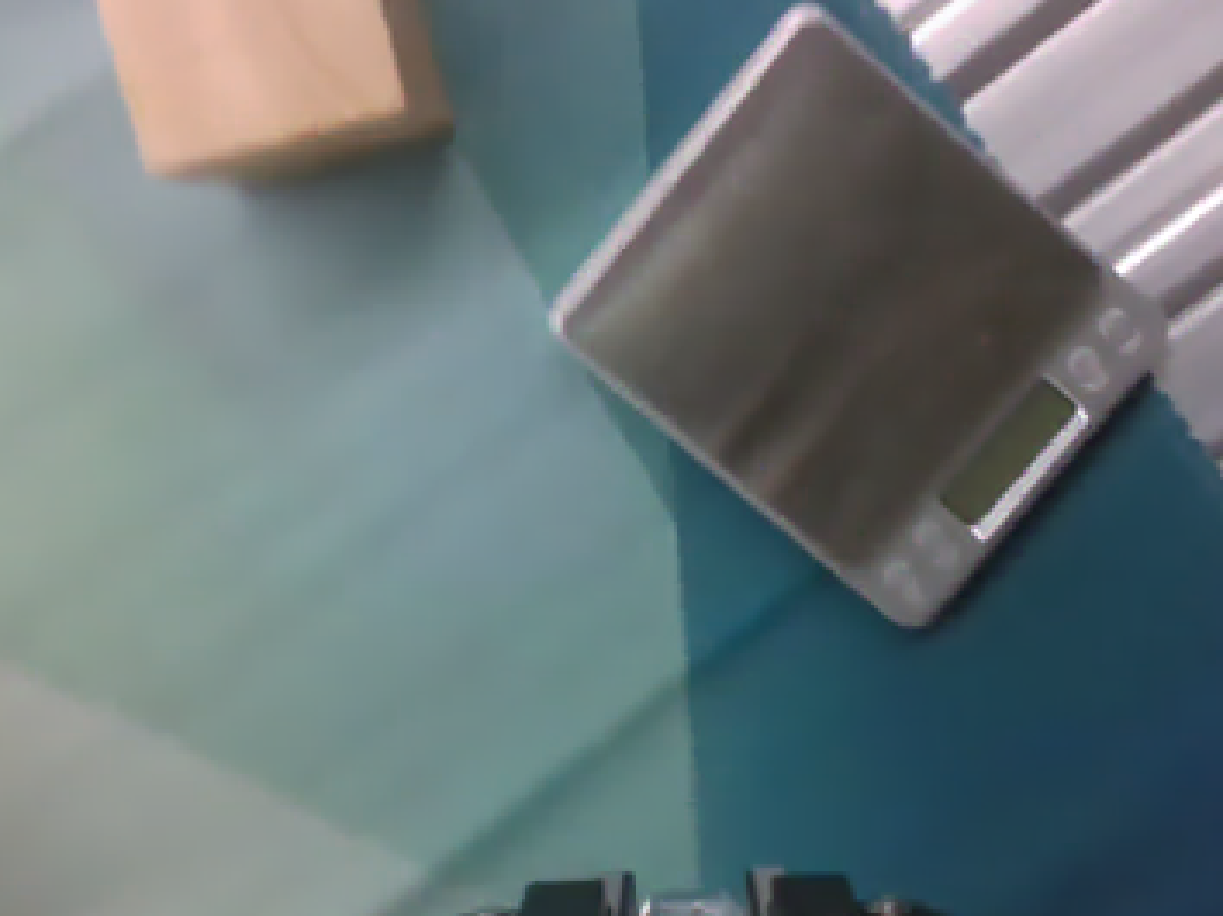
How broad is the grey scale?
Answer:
12.6 centimeters
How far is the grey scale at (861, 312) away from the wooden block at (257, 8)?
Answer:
15.7 centimeters
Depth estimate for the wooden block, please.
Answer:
33.8 centimeters
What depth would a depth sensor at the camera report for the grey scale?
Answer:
39.1 centimeters
